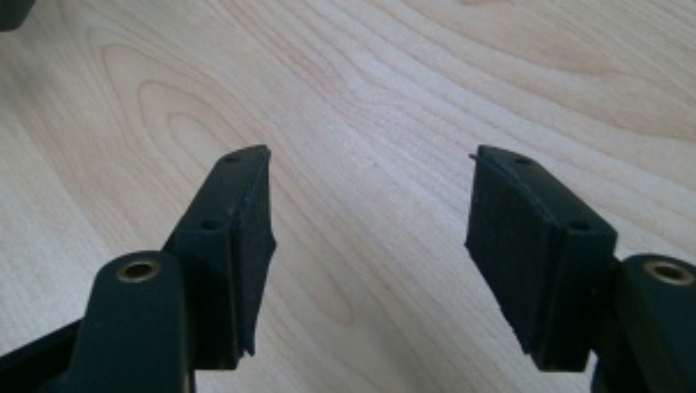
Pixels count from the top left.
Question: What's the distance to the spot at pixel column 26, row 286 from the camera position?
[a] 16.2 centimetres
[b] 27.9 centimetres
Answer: a

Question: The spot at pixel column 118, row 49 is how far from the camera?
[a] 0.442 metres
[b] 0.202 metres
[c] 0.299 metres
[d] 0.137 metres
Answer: b

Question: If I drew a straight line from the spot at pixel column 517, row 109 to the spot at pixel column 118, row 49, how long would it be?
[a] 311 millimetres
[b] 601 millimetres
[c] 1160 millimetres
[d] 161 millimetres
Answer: d

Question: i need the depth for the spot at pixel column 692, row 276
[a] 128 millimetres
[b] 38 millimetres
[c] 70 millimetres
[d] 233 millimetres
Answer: c

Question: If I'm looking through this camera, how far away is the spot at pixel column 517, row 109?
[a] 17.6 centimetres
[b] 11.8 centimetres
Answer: a

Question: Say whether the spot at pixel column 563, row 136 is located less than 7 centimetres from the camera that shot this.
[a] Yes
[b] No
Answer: b

